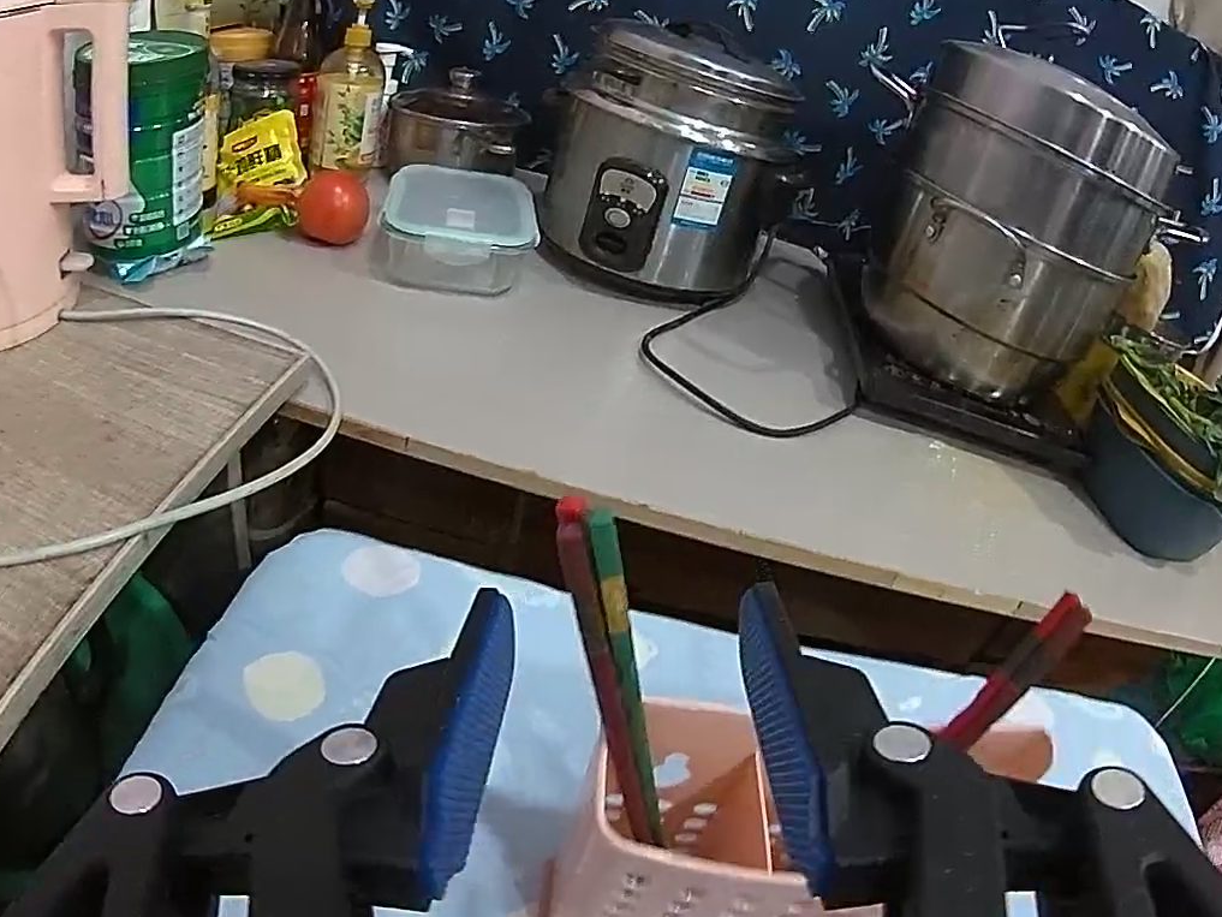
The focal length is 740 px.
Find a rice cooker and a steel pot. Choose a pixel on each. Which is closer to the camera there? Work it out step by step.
Rice cooker: pixel (671, 176), depth ≈ 67.1 cm
Steel pot: pixel (457, 127), depth ≈ 81.2 cm
Depths: 67.1 < 81.2
Closer: rice cooker
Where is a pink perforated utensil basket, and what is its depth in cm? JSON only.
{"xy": [717, 913], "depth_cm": 20.9}
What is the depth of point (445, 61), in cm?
95.0
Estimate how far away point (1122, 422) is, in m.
0.603
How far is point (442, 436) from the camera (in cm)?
49.7
